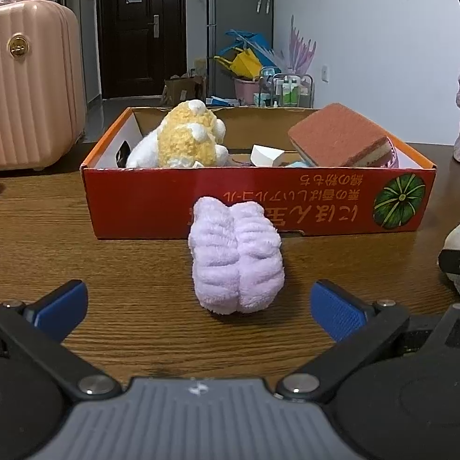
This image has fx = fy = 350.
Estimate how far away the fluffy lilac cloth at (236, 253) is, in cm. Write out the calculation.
Actual size: about 5.5 cm
Opposite edges: (193, 258), (279, 249)
Size in the image = sqrt((279 - 193)^2 + (258 - 249)^2) = 86 px
Depth = focal length * actual size / size in the image = 350 * 5.5 / 86 = 22.4 cm
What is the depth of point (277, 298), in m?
0.25
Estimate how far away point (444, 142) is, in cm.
84.9
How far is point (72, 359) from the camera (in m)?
0.07
